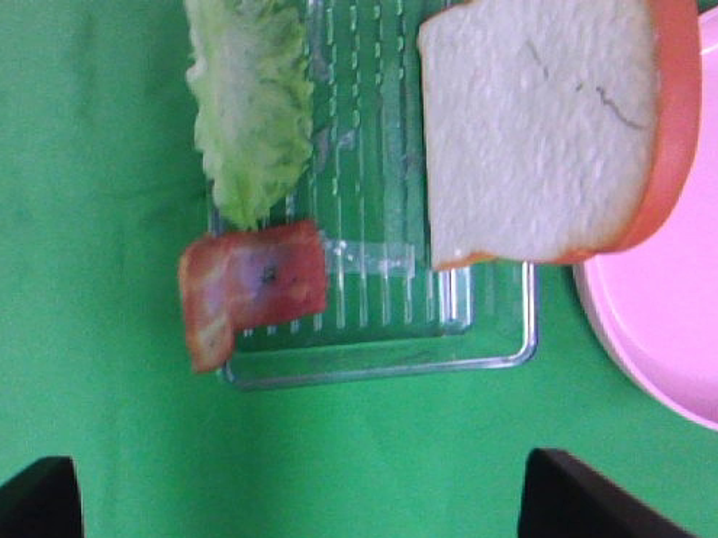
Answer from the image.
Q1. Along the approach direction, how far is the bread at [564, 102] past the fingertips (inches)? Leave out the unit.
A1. 5.8

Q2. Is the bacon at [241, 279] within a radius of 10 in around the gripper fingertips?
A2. yep

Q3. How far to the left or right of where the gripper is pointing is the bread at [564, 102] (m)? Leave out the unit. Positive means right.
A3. 0.091

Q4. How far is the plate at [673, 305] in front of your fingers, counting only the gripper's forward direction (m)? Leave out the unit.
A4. 0.238

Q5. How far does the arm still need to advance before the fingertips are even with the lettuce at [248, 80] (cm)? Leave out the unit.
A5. 22.9

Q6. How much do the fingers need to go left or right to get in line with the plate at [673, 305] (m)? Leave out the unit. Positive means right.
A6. 0.192

